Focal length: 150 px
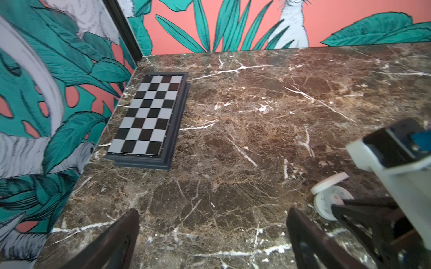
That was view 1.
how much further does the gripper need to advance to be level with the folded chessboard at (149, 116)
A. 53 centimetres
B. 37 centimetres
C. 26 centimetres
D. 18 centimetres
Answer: C. 26 centimetres
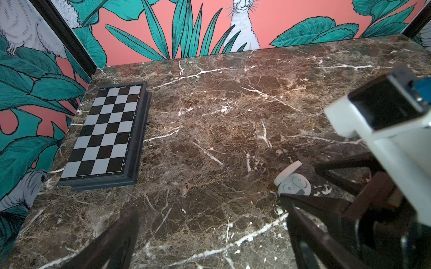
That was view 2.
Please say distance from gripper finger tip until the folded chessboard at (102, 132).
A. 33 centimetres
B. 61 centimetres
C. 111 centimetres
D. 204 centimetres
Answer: A. 33 centimetres
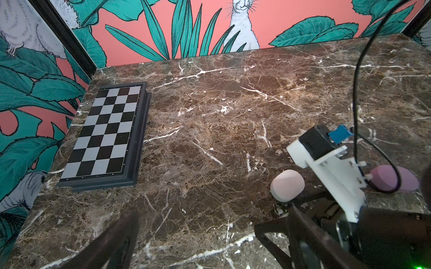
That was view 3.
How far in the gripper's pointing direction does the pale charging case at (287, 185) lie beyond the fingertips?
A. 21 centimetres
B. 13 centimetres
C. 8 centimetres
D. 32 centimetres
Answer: B. 13 centimetres
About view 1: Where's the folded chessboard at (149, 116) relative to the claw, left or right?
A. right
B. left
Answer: B. left
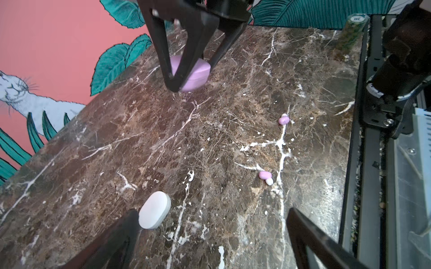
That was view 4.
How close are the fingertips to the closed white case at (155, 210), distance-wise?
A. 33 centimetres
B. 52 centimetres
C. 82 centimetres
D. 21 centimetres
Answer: D. 21 centimetres
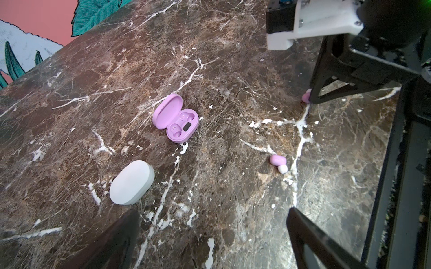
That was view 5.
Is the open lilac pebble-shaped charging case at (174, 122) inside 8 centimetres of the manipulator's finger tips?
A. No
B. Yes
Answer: A. No
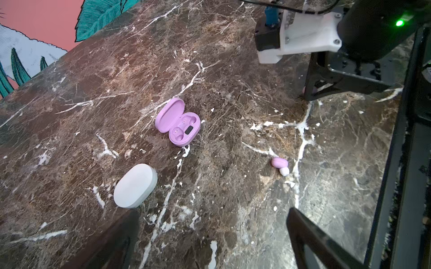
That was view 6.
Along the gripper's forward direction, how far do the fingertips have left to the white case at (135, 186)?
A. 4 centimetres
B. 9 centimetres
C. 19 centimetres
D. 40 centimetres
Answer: B. 9 centimetres
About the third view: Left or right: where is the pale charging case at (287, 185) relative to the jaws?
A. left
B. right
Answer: B. right
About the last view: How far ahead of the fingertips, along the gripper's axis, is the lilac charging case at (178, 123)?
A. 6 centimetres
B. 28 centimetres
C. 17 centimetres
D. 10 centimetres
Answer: C. 17 centimetres
